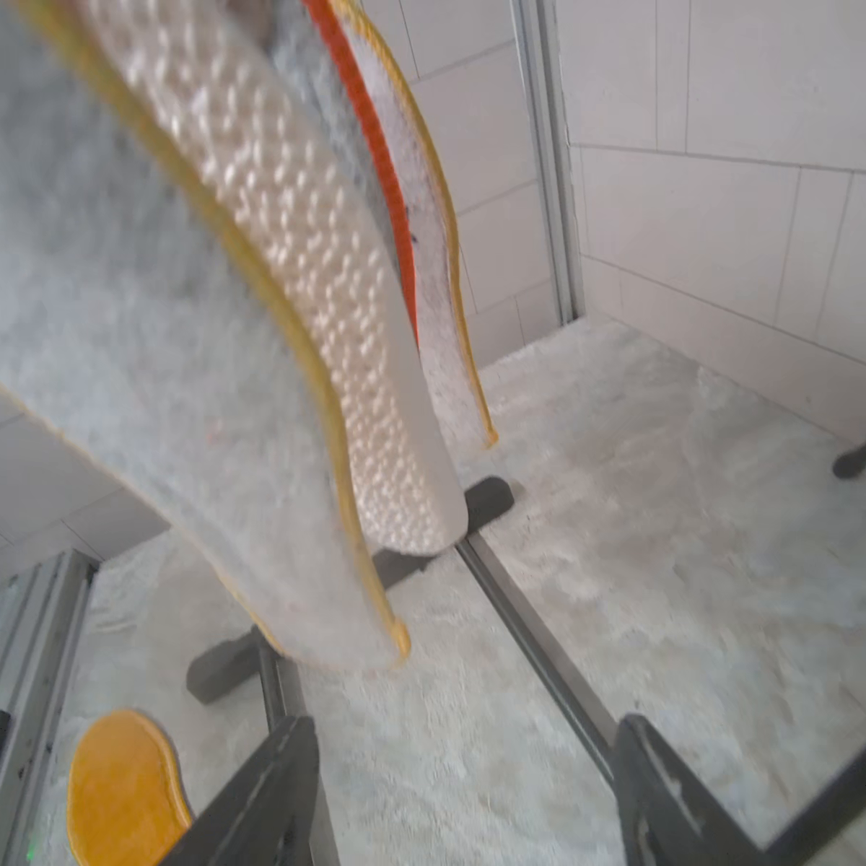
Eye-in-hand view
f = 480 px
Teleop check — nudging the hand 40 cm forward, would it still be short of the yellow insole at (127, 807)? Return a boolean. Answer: False
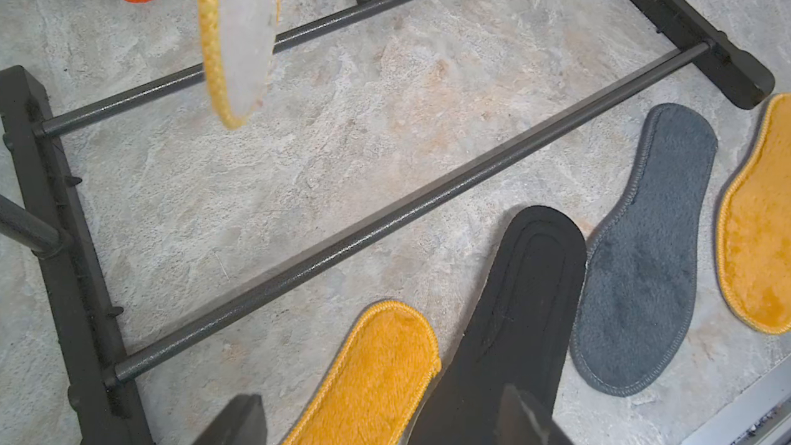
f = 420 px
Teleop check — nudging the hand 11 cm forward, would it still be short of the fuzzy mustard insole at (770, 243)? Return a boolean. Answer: True
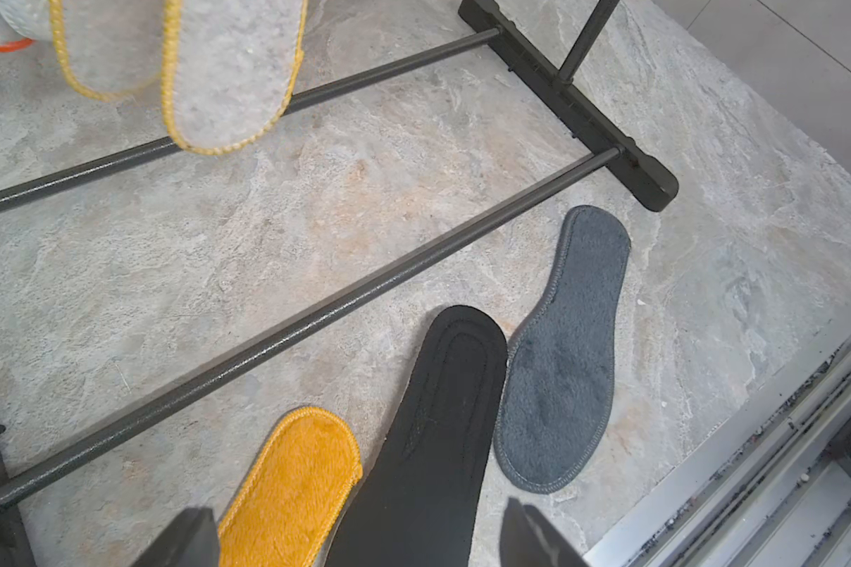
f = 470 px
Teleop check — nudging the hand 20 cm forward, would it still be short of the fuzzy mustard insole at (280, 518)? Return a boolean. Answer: False
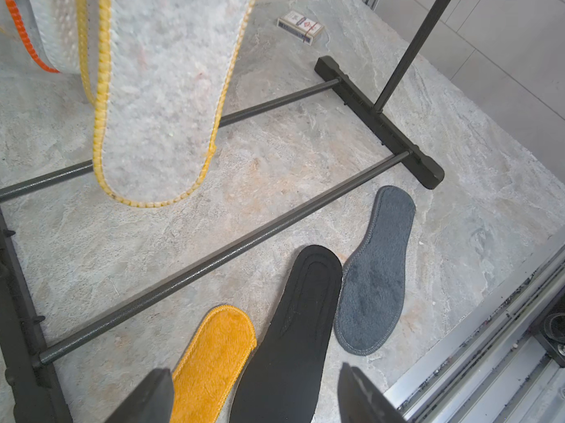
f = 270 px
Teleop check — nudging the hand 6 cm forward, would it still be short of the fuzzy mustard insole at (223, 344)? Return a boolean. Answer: True
